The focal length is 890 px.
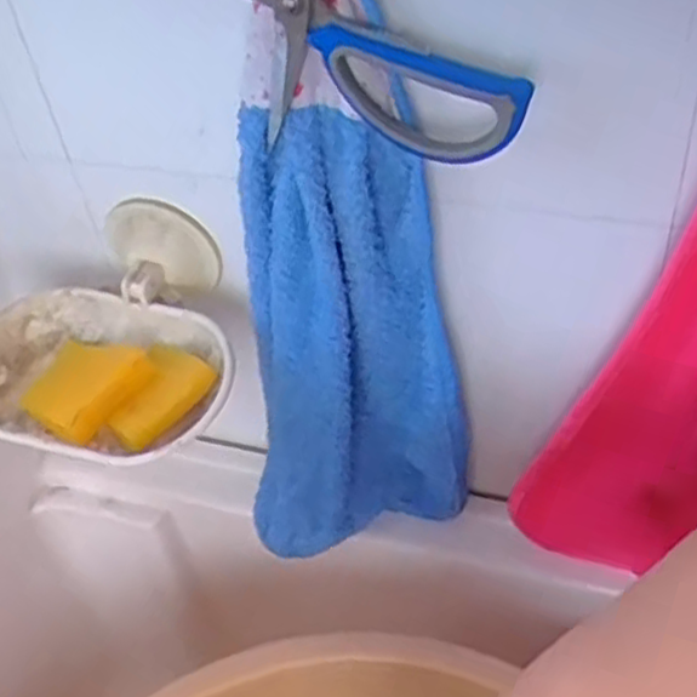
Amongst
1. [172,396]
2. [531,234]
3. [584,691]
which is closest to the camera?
[584,691]

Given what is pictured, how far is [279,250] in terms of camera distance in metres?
0.418

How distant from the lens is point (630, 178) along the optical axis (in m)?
0.405

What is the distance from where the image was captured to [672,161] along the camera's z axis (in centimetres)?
38.8

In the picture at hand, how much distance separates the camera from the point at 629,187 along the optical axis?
0.415m

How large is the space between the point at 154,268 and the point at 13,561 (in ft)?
0.909

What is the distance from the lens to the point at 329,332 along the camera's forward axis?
43.7 centimetres

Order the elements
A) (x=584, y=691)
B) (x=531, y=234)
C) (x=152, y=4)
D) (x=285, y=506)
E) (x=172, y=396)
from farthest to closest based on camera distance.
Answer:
(x=285, y=506)
(x=172, y=396)
(x=531, y=234)
(x=152, y=4)
(x=584, y=691)

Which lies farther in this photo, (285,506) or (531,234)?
(285,506)

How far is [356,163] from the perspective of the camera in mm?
380

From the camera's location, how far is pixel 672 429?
0.445 metres

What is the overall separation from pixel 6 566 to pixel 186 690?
0.195m

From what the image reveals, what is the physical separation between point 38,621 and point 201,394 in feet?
1.001

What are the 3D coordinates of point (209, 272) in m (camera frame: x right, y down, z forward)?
(-0.076, -0.042, 0.482)

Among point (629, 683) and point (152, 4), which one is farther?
point (152, 4)

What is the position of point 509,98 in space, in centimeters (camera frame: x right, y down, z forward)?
(5.9, -9.2, 32.3)

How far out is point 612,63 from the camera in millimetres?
305

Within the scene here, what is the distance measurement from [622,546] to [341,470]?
0.526ft

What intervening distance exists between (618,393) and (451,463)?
0.367 ft

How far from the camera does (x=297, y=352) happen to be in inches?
17.62

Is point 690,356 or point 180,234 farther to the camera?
point 180,234

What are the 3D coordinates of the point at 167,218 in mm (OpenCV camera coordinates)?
(-95, -68, 465)

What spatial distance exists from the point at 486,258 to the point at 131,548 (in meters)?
0.342
